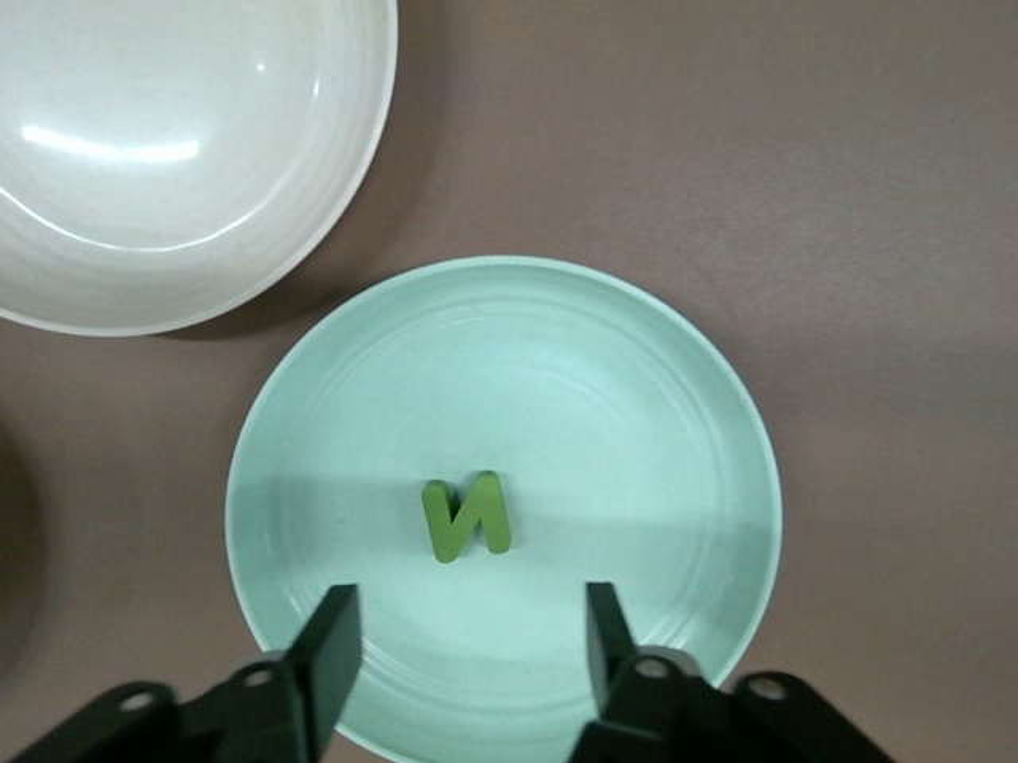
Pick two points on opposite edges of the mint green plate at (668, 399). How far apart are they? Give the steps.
Actual size ≈ 20.0 cm
Edge pixels: (250, 630), (744, 388)
Size in the image = √((744 − 250)² + (630 − 388)²) = 550 px
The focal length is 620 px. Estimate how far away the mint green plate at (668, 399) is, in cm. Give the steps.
Depth = focal length × actual size / size in the image = 620 × 20.0 / 550 = 22.5 cm
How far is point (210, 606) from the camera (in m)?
0.26
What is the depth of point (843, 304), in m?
0.23
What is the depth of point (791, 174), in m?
0.23
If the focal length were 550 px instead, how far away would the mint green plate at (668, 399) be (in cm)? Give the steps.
Depth = focal length × actual size / size in the image = 550 × 20.0 / 550 = 20.0 cm
